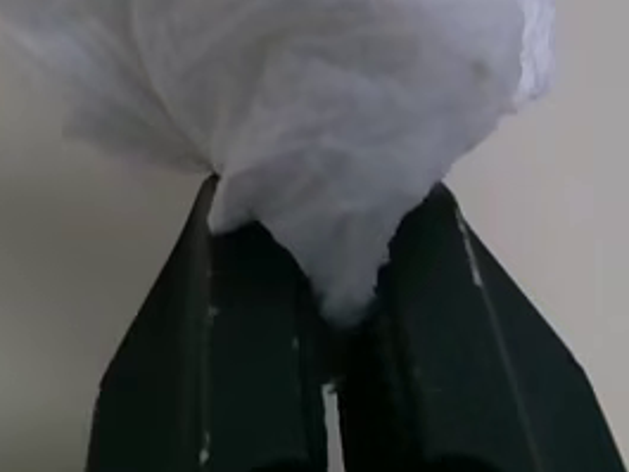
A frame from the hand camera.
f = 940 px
Input: Quick one: depth of pixel (x=312, y=454), in cm?
Output: 6.3
Input: What distance separates pixel (x=286, y=257) from the camera, in cm?
Output: 6.9
Input: How far are pixel (x=274, y=212) and pixel (x=359, y=200) from each other, in cm?
Output: 0.6
Input: Pixel (x=274, y=212) is less than 10 cm from camera, true? Write 1 for yes and 0 for no.
Output: 1
Input: From the camera, how far is pixel (x=492, y=292), in cm?
Output: 7.0
Input: how far pixel (x=492, y=292) from pixel (x=551, y=387)
Measure in cm.
Output: 0.7
Input: Guess how far pixel (x=490, y=53) is from the lens. Measure in cm.
Output: 7.2
Input: distance pixel (x=286, y=257) and pixel (x=490, y=53)
Measure in cm.
Output: 2.2
